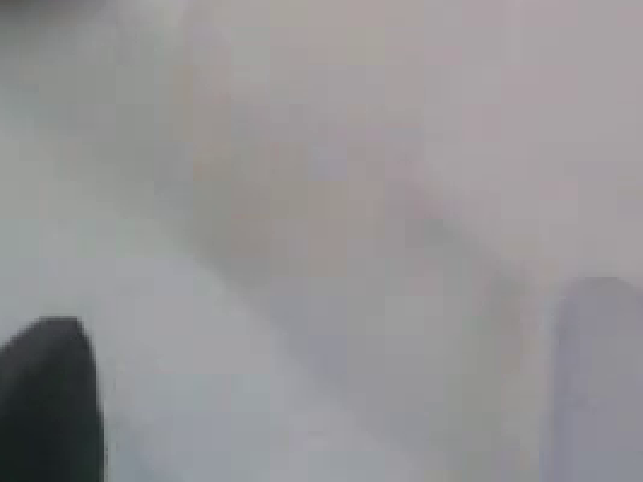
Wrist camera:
- Check whether the distance from the camera to the point at <61, 374> is below 24 centimetres. Format: JSON
- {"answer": true}
- What is the distance between the camera and the point at <333, 466>? [centimeters] No need to be exact. Format: JSON
- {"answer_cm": 42}
- dist the point at <20, 451> to the point at <521, 473>? [centimeters] No need to be exact. Format: JSON
- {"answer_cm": 35}
- What's the z-distance of the point at <374, 447> from the camera? [centimeters] No need to be exact. Format: JSON
- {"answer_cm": 43}
- Distance of the point at <20, 451> from the lens? [centimeters] No need to be exact. Format: JSON
- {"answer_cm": 10}
